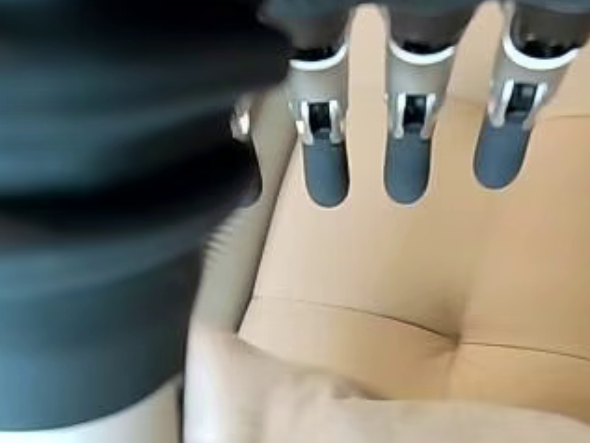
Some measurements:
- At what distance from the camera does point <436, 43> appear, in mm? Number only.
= 133
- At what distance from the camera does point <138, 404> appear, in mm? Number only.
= 61
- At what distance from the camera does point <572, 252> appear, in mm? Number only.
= 458
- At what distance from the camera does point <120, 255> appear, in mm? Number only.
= 51
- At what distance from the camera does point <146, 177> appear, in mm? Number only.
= 54
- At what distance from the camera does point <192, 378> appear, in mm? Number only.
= 298
